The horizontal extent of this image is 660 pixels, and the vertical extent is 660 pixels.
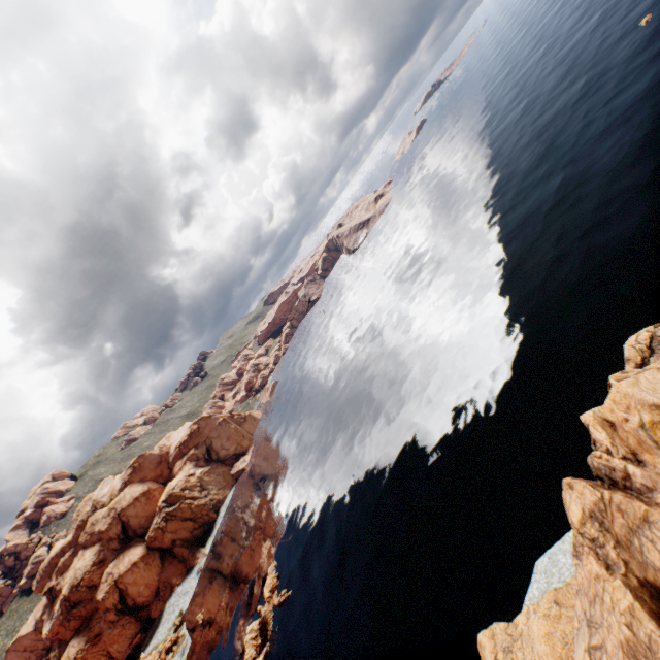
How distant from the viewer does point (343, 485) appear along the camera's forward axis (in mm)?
50344

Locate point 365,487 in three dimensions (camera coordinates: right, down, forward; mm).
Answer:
(4919, 21743, 45625)

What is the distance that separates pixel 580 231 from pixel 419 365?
87.0 feet

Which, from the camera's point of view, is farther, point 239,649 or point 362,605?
point 239,649

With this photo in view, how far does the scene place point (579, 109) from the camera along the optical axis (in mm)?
55375

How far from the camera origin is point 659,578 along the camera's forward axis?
1007 centimetres

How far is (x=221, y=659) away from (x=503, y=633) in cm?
5109

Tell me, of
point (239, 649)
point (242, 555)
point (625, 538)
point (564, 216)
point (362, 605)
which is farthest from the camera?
point (242, 555)

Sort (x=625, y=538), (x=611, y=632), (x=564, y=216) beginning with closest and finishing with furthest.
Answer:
1. (x=611, y=632)
2. (x=625, y=538)
3. (x=564, y=216)

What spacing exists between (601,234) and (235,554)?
83037 mm

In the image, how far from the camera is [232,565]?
67500 millimetres

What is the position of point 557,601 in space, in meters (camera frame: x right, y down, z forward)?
(14.09, 16.84, 20.45)

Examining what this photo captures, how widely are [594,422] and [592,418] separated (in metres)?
0.24

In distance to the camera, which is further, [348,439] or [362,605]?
[348,439]

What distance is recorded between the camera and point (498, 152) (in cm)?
7431

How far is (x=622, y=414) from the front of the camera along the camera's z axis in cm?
1236

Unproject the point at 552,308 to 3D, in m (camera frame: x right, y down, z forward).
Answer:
(24.29, -2.31, 36.06)

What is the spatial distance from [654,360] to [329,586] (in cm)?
4198

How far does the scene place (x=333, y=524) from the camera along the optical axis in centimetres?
4694

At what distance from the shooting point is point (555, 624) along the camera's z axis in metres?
18.5

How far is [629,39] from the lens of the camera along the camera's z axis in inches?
2149

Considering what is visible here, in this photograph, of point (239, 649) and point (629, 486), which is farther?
point (239, 649)

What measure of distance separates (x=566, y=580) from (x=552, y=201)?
46.0 metres
